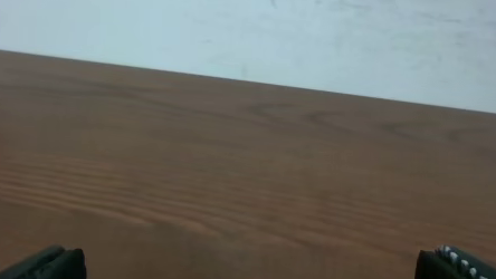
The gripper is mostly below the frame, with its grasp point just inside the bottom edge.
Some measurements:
Give the distance from the end effector fingertips to the wooden board at (249, 199). (Unit: cm) A rough figure will do. Answer in JSON.
Answer: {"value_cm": 27}
